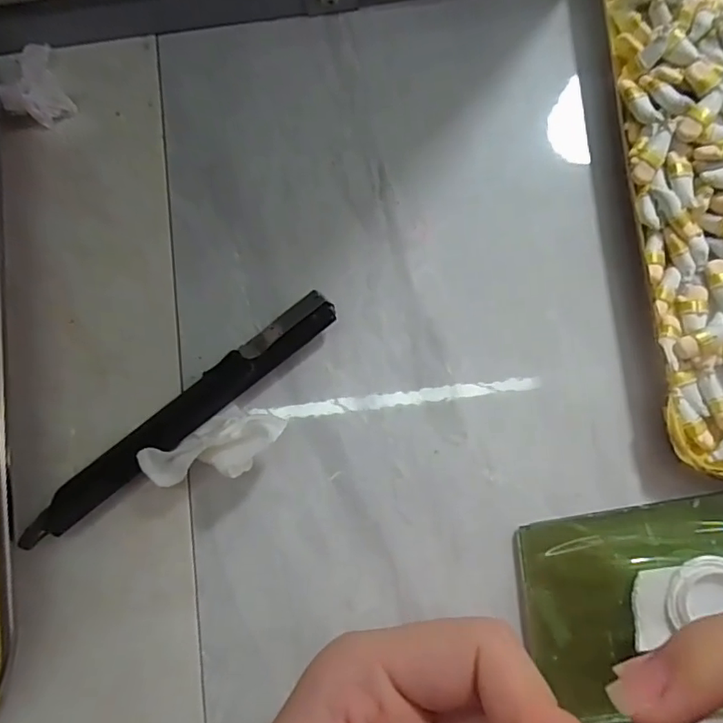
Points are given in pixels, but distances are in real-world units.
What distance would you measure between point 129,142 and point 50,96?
34 millimetres

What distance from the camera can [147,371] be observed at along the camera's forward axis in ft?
0.65

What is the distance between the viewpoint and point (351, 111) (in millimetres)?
219

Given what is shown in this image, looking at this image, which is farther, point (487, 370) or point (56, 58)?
point (56, 58)

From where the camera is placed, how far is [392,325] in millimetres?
202

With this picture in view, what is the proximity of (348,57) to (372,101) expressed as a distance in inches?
0.87

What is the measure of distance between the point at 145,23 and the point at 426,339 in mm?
169

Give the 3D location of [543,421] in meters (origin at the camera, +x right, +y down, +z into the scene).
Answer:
(0.065, 0.022, 0.195)

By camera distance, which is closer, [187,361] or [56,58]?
[187,361]

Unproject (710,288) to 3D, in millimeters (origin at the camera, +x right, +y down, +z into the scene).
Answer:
(123, -26, 195)

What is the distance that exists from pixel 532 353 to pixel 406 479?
0.07m

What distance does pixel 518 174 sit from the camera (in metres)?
0.21

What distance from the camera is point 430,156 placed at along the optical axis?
214 mm

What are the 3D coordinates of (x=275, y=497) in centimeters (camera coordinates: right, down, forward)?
(-3.1, 4.9, 19.2)

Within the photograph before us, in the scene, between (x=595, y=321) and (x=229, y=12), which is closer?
(x=595, y=321)

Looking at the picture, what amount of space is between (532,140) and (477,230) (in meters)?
0.04

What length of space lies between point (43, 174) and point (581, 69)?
0.21 m

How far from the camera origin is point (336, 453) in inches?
7.61

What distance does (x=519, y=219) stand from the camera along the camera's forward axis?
207 millimetres

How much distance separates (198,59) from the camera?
0.738ft

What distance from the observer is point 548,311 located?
0.20 metres
